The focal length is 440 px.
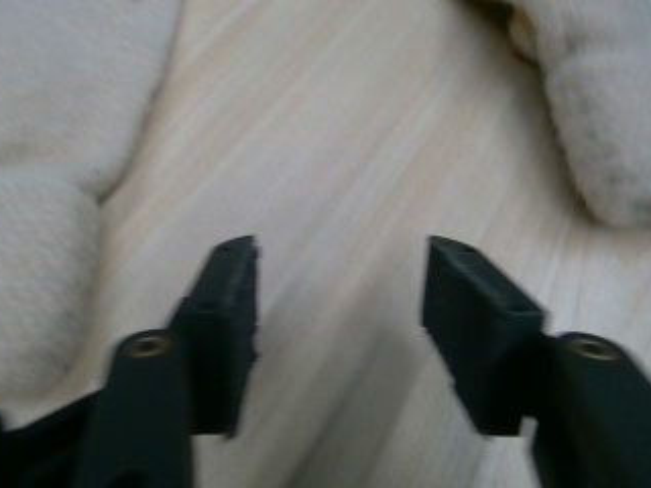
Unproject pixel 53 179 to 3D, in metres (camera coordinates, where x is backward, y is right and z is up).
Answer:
(-0.127, -0.081, 0.019)

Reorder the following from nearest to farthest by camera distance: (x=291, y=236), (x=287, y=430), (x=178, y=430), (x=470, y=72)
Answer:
(x=178, y=430) < (x=287, y=430) < (x=291, y=236) < (x=470, y=72)

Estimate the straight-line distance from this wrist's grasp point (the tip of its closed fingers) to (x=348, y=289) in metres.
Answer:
0.013

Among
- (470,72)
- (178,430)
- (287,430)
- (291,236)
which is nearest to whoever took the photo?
(178,430)

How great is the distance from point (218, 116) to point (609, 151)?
0.122 metres

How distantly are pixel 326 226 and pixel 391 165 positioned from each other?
31 mm

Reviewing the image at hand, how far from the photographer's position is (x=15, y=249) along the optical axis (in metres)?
0.112

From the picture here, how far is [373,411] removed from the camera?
112mm

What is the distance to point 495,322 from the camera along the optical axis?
0.233ft

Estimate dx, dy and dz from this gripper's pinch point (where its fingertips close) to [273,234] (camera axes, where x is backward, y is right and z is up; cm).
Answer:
(-1.7, -1.9, 1.0)

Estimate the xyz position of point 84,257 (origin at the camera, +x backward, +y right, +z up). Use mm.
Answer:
(-118, -67, -4)

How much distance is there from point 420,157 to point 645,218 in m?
0.069

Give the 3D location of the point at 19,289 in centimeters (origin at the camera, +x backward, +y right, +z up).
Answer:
(-10.8, -7.8, -1.2)

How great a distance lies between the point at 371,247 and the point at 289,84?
0.227 ft

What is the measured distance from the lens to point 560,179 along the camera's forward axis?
147mm

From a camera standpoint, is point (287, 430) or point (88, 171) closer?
point (287, 430)

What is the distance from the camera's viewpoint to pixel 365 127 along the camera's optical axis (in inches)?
5.96

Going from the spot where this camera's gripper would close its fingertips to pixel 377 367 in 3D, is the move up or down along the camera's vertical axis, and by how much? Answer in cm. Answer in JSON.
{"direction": "down", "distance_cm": 2.5}

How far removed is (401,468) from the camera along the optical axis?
106mm

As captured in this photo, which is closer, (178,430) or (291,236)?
(178,430)

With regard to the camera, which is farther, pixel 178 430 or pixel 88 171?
pixel 88 171

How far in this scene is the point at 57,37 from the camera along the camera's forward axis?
0.161 metres

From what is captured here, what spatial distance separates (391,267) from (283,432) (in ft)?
0.176

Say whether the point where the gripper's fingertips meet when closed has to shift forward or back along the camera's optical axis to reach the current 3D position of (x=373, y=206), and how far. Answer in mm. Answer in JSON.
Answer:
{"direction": "forward", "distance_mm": 24}

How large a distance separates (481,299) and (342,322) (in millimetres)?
52

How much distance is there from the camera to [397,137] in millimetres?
151

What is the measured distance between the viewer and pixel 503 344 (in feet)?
0.232
